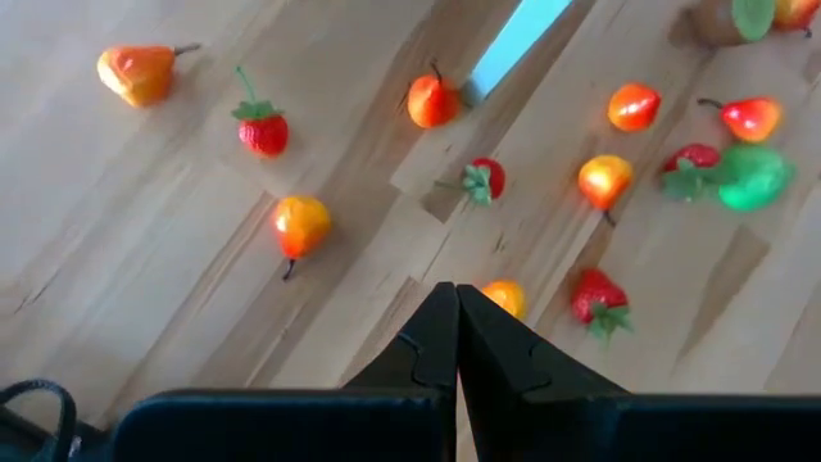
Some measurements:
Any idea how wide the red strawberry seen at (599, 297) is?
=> Best guess: 32 mm.
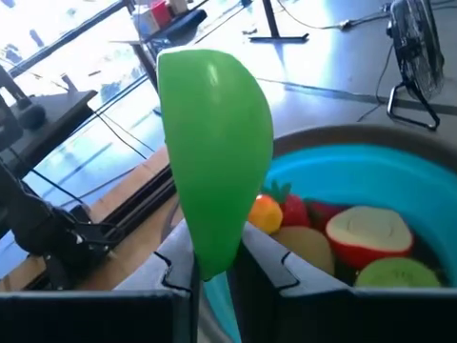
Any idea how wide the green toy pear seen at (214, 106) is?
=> Best guess: 22 mm.
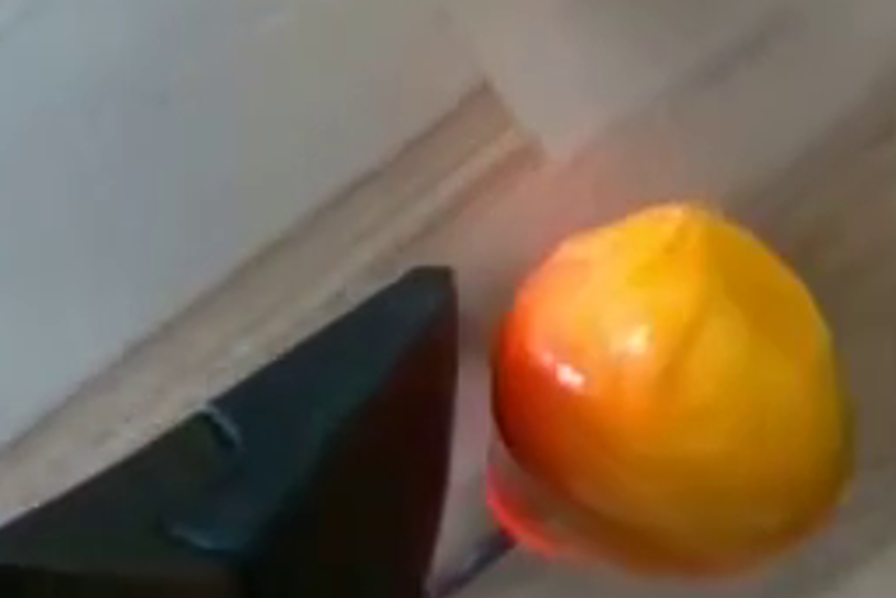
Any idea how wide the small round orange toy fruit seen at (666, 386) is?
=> Best guess: 29 mm.
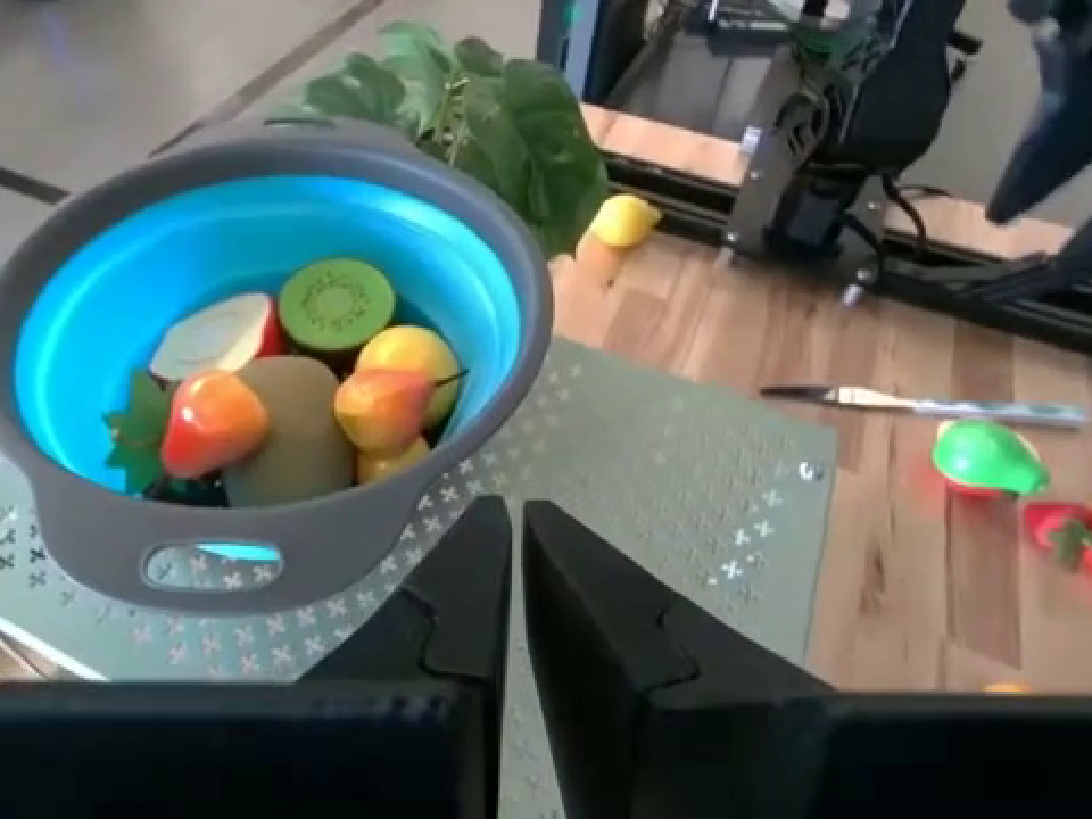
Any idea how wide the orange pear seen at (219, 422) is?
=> Best guess: 32 mm.
